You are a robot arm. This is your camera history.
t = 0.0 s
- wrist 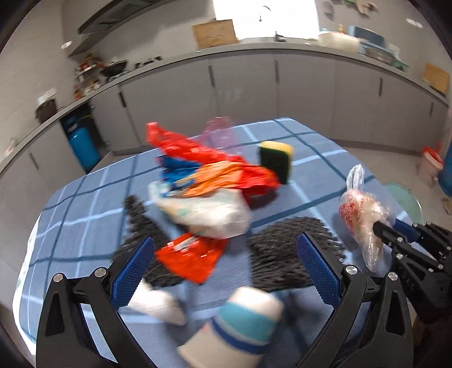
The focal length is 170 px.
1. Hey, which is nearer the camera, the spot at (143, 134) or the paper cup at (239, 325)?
paper cup at (239, 325)
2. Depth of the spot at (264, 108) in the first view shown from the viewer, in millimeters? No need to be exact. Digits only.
1109
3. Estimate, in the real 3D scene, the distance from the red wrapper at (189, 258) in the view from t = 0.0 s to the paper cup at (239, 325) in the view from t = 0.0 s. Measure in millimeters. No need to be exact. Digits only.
114
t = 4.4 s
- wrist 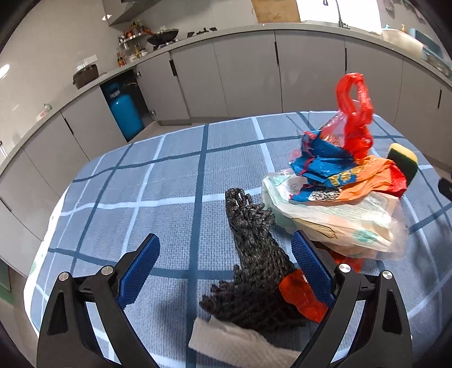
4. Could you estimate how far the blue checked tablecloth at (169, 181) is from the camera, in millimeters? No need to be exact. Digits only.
274
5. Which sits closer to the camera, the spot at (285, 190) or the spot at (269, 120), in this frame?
spot at (285, 190)
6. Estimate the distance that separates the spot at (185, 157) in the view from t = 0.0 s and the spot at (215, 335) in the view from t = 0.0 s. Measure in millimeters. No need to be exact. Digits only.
204
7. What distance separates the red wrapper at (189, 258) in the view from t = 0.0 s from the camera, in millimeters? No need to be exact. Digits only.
202
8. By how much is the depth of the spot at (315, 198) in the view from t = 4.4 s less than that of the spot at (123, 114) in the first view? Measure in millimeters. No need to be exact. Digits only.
1161
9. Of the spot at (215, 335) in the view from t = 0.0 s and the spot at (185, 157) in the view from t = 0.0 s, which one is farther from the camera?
spot at (185, 157) in the view from t = 0.0 s
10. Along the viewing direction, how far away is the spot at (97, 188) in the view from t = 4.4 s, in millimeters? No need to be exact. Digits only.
307
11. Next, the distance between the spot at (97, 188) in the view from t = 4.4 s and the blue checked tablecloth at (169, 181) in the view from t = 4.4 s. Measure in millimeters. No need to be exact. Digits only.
191
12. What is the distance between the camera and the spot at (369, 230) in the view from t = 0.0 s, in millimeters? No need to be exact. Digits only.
142
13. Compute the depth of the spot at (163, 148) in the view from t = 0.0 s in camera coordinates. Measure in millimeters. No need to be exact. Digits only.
204
